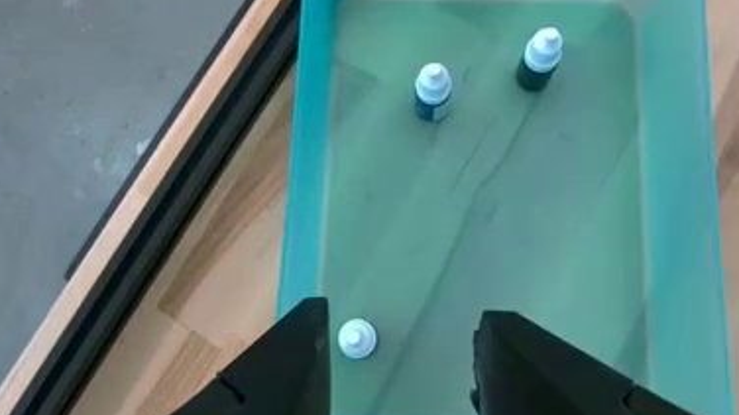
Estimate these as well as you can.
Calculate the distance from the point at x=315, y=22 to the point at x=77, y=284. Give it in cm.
The point at x=315, y=22 and the point at x=77, y=284 are 19.0 centimetres apart.
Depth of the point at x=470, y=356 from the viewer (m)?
Along the camera's viewing axis, the point at x=470, y=356 is 0.326 metres out.
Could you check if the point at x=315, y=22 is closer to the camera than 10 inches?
Nope
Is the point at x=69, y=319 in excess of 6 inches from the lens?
Yep
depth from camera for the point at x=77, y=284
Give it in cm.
Measured from the camera, the point at x=77, y=284 is 34.2 centimetres away.
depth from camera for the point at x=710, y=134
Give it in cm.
The estimated depth of the point at x=710, y=134 from the camera is 28.3 centimetres.
